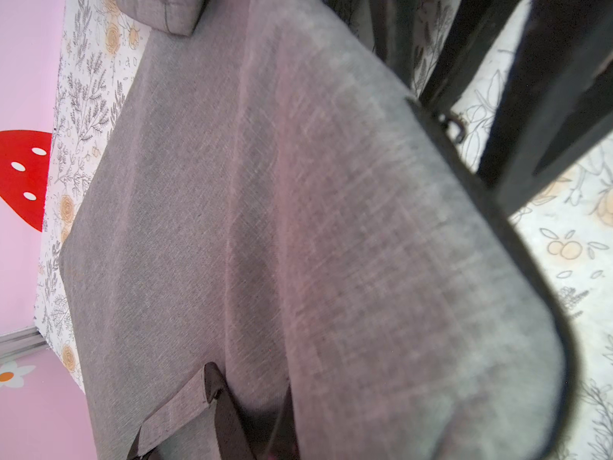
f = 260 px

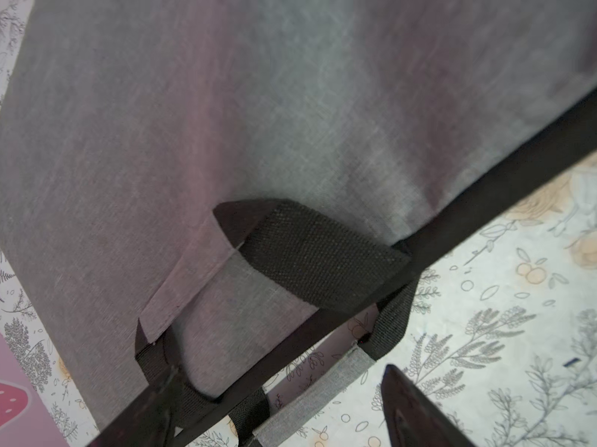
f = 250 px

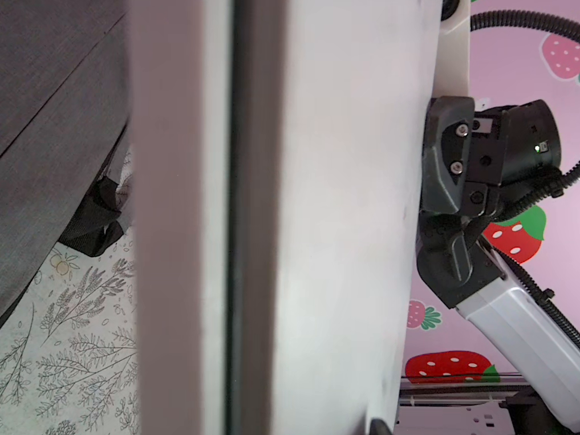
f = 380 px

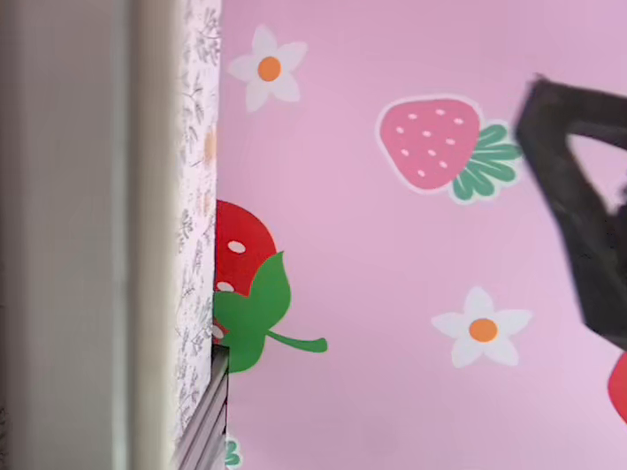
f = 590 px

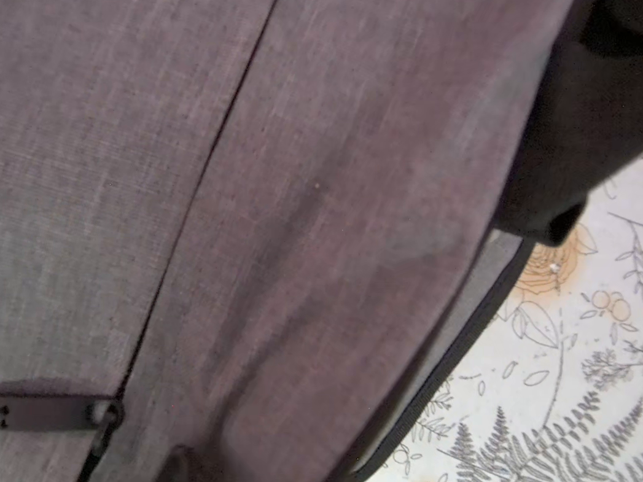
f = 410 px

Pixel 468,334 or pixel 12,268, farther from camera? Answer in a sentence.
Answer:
Between pixel 468,334 and pixel 12,268, the more distant from the lens is pixel 468,334.
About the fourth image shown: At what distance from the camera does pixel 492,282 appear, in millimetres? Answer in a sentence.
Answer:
The estimated depth of pixel 492,282 from the camera is 526 mm.
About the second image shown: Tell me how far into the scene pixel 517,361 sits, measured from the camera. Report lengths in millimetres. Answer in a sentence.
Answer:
Pixel 517,361 lies at roughly 145 mm from the camera.
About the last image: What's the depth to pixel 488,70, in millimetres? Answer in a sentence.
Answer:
The depth of pixel 488,70 is 91 mm.
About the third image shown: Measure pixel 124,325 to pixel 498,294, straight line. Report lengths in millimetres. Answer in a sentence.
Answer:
The vector from pixel 124,325 to pixel 498,294 has a length of 330 mm.
